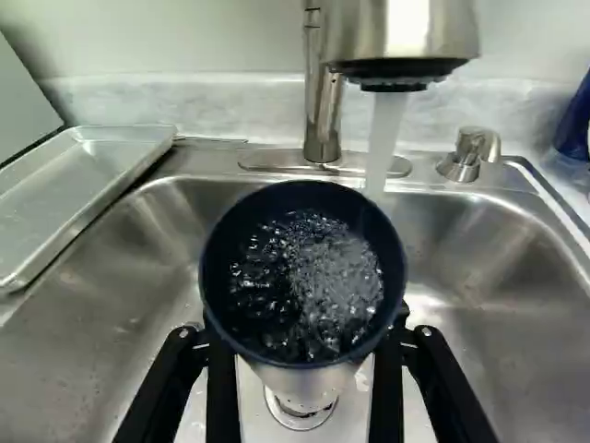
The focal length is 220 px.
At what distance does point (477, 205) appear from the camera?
0.287m

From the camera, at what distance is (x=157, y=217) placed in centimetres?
35.0

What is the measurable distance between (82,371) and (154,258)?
163mm

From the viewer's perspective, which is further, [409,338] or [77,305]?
[77,305]

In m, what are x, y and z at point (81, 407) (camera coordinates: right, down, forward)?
(-0.270, 0.215, 0.256)

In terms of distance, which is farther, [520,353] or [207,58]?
[207,58]

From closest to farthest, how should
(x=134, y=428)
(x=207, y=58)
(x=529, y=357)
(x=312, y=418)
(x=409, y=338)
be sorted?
(x=134, y=428), (x=409, y=338), (x=529, y=357), (x=312, y=418), (x=207, y=58)

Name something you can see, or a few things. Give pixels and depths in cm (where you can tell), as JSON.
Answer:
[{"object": "sink", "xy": [83, 368], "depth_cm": 25.8}, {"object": "small metal fixture", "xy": [467, 152], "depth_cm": 28.1}, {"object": "faucet", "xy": [400, 33], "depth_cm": 6.7}, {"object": "stream", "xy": [383, 139]}, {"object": "shallow tray", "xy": [87, 180], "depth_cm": 33.6}, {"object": "cup", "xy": [300, 372]}]

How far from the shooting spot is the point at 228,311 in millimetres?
118

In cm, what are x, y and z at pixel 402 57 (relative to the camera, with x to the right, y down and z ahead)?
(3.1, -5.5, 6.9)

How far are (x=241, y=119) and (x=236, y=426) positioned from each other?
0.412m

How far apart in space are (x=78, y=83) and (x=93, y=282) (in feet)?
1.213

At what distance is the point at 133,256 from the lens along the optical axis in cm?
33.1

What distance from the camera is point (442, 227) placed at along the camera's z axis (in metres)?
0.317

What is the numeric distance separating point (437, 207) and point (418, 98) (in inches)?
6.58

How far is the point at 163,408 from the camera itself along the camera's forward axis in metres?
0.089

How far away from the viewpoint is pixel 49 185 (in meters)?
0.334

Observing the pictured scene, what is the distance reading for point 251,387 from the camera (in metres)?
0.324
